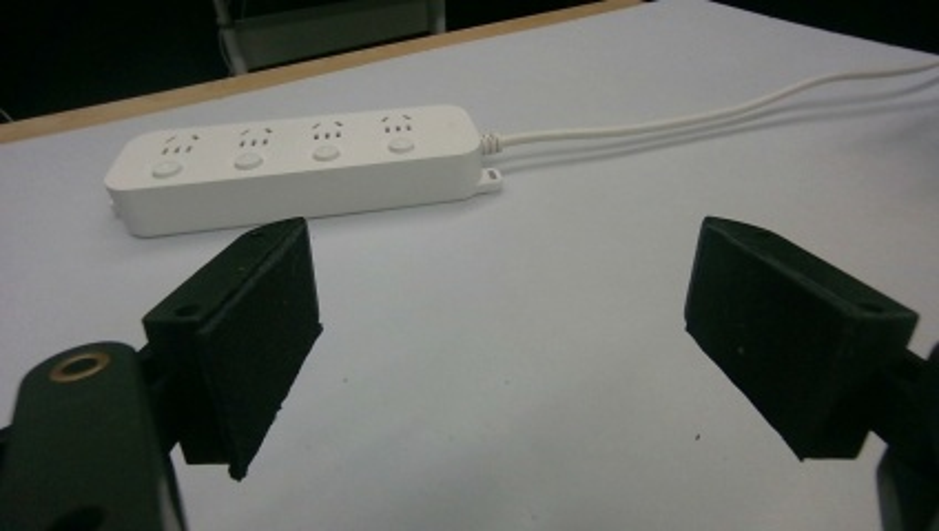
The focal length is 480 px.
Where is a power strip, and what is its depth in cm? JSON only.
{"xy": [260, 171], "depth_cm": 25.5}
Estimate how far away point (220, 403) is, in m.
0.07
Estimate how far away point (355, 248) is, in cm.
25.5
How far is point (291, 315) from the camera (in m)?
0.09
